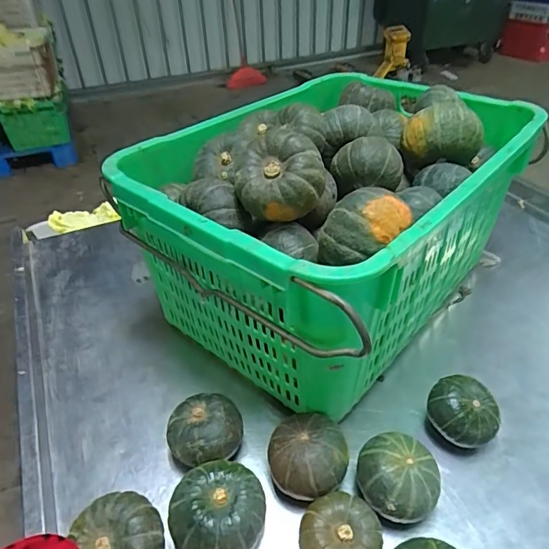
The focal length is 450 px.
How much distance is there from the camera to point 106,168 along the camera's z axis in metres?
0.61

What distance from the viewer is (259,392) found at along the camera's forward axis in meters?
0.66

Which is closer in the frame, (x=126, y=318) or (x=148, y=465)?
(x=148, y=465)

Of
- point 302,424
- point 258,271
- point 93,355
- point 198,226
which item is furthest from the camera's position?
point 93,355

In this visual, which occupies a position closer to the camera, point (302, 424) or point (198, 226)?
point (198, 226)

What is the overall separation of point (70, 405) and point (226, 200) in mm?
392

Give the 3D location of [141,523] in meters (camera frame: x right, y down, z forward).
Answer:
(-0.134, 0.252, 0.451)

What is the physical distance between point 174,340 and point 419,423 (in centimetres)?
41.0

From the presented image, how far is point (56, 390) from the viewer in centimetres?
68.4

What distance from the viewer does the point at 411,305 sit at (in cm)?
58.9

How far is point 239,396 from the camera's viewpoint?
0.66 metres

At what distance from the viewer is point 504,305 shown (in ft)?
2.65

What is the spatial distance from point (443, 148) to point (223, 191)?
336 mm

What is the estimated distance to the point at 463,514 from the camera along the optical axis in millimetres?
516

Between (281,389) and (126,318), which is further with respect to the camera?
(126,318)

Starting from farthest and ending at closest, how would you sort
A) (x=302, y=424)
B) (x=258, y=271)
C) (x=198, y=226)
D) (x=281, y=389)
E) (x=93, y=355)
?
(x=93, y=355)
(x=281, y=389)
(x=302, y=424)
(x=198, y=226)
(x=258, y=271)

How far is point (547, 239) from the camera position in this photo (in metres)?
0.97

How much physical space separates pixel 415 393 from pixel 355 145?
371 millimetres

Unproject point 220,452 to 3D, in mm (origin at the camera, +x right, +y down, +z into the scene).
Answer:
(-64, 213, 532)

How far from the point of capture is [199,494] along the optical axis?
0.47 meters

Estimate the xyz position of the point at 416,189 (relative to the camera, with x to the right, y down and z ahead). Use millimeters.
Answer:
(176, -105, 553)

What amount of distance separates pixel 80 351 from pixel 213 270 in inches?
13.67

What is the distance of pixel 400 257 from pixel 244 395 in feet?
1.13
